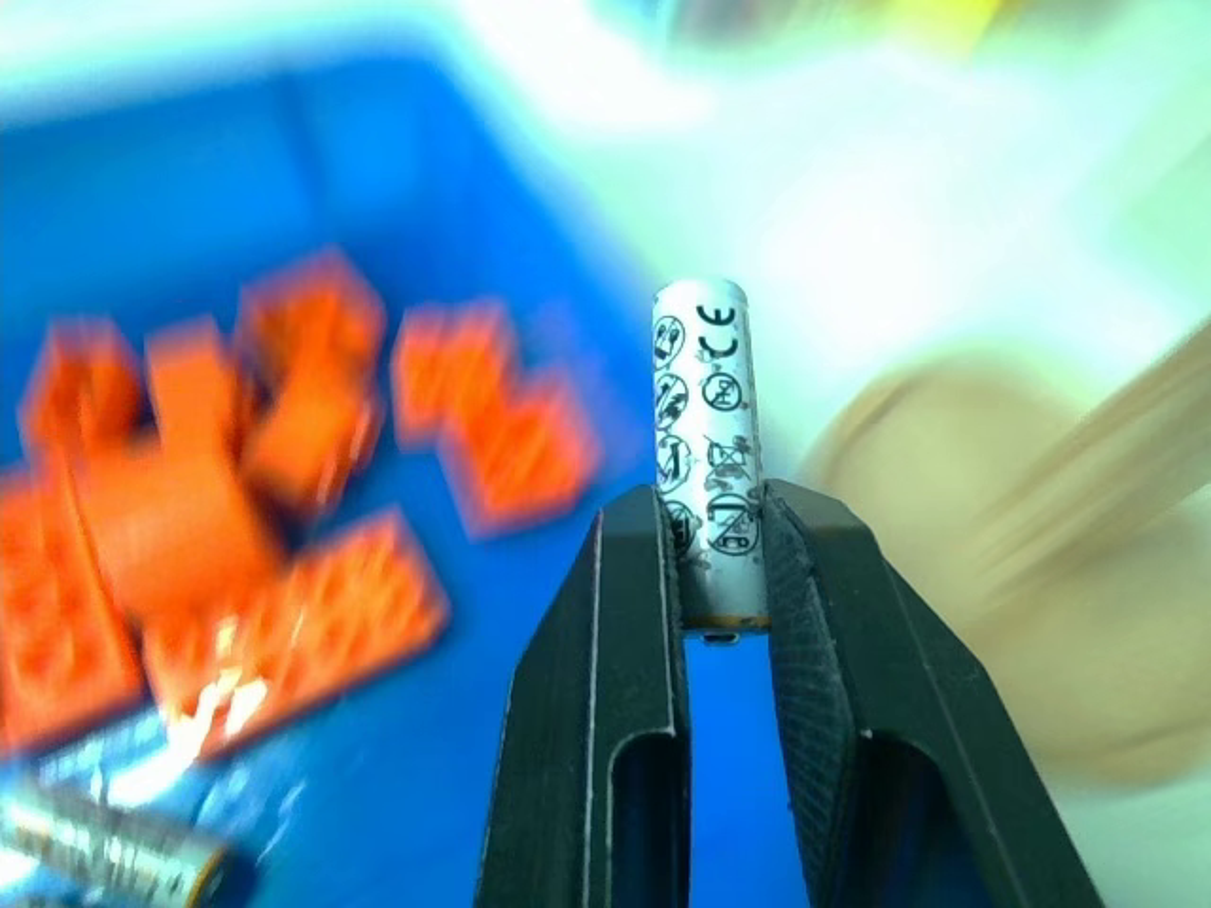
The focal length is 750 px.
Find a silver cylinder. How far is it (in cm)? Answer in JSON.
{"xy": [708, 443], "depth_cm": 9.9}
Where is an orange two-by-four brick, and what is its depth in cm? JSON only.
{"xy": [354, 606], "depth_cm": 18.0}
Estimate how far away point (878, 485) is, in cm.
23.3
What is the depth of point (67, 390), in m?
0.194
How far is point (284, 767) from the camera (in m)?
0.167
